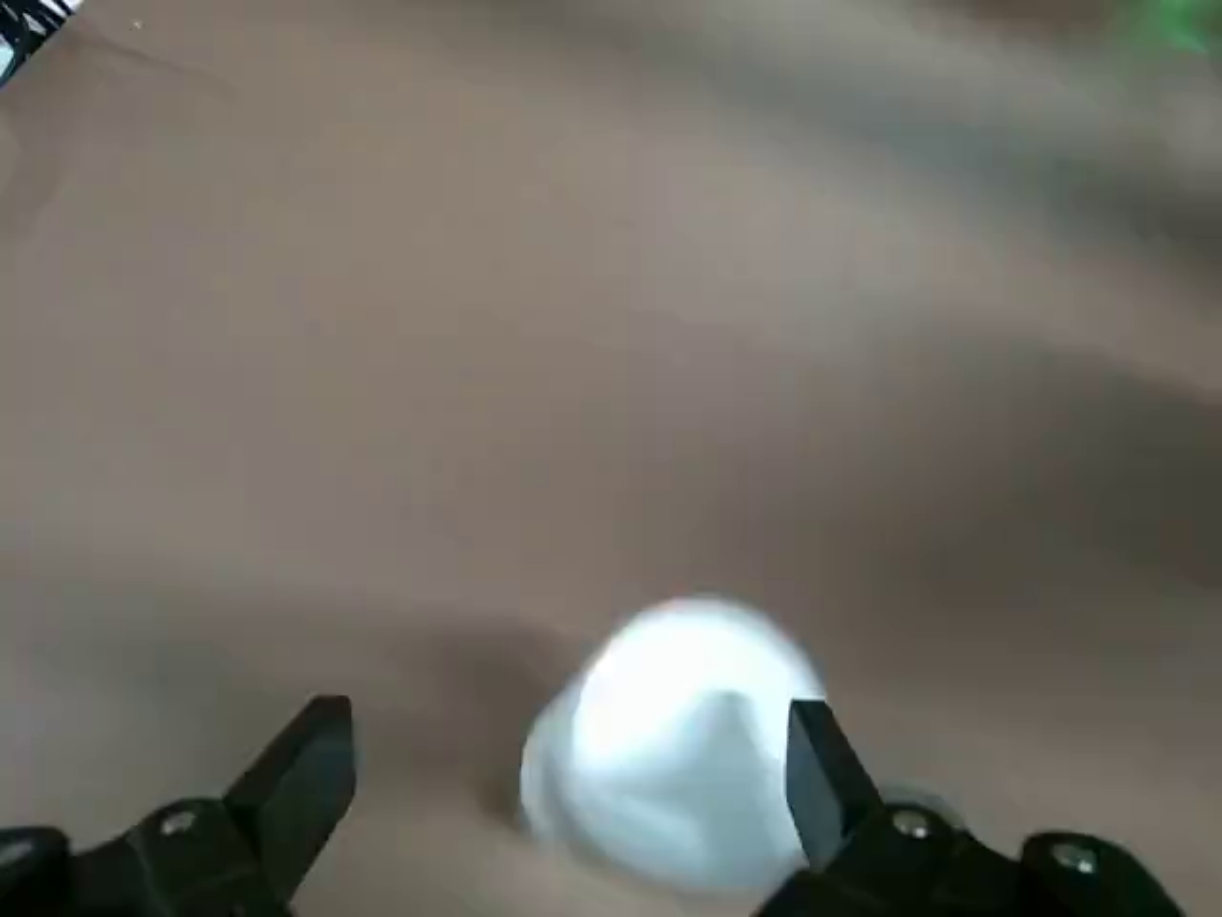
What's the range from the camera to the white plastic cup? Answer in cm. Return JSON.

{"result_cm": 15.4}

